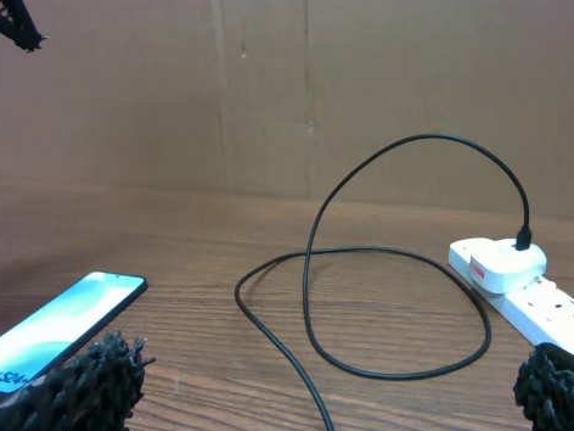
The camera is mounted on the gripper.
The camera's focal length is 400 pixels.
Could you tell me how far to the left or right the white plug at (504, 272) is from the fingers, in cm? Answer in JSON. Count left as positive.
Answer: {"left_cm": -15.3}
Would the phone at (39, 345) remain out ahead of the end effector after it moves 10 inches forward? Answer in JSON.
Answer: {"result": false}
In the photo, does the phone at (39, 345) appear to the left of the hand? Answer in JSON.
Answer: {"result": true}
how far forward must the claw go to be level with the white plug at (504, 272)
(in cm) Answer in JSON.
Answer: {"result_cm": 24.4}
